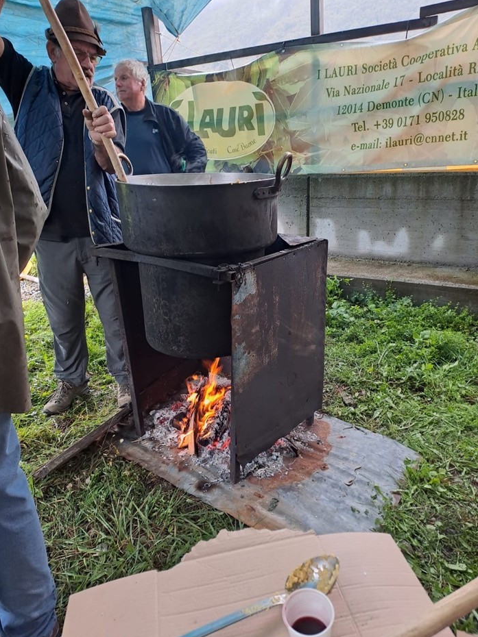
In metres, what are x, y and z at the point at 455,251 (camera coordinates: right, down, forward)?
(2.22, -0.69, 4.56)

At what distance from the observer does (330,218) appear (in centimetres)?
514

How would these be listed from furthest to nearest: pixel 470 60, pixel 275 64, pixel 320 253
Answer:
pixel 275 64, pixel 470 60, pixel 320 253

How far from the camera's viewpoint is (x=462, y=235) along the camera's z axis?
4.47 meters

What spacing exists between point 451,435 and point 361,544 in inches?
58.6

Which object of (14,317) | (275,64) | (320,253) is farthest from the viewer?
(275,64)

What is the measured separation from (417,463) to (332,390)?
87 cm

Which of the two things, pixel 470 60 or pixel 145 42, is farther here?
pixel 145 42

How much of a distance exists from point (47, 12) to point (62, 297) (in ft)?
5.61

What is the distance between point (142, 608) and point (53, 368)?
8.33 ft

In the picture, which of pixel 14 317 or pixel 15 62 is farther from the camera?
pixel 15 62

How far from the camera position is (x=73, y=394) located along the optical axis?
329 cm

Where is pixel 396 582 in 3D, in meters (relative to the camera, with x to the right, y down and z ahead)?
(0.48, 0.80, 1.35)

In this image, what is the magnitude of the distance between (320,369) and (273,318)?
654mm

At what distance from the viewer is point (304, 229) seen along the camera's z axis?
5.34 meters

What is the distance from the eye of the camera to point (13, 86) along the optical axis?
270cm

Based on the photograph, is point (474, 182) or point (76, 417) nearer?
point (76, 417)

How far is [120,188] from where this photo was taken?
6.78 feet

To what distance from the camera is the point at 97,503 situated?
7.86ft

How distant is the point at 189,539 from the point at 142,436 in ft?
2.88

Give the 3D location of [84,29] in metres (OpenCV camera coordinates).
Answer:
(-0.86, -1.62, 2.49)

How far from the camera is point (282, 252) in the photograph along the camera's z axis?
7.05 feet

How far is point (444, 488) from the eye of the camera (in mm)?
2310
